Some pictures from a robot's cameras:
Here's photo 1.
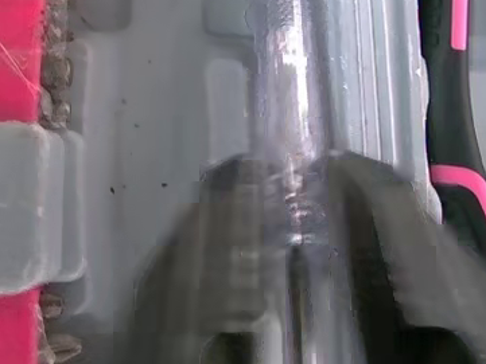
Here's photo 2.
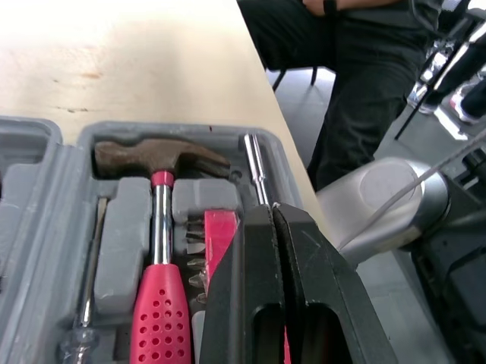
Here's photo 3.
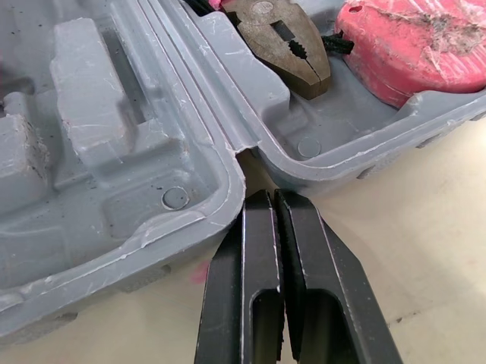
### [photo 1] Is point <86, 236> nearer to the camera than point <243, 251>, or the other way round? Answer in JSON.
{"result": "point <243, 251>"}

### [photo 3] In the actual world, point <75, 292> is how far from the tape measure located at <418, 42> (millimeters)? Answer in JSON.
{"result_mm": 130}

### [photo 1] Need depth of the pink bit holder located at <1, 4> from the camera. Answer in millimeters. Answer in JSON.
{"result_mm": 96}

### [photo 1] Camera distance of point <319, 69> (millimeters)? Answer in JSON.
{"result_mm": 112}

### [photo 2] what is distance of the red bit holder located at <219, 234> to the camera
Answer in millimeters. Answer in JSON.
{"result_mm": 140}

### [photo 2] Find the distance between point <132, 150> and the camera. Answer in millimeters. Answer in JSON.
{"result_mm": 165}

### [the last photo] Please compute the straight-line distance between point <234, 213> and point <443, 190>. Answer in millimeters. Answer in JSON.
{"result_mm": 71}

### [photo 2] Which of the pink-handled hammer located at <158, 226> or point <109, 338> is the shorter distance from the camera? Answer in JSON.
{"result": "point <109, 338>"}

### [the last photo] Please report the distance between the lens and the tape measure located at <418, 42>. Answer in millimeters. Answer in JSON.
{"result_mm": 105}

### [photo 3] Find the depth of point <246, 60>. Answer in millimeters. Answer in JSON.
{"result_mm": 104}

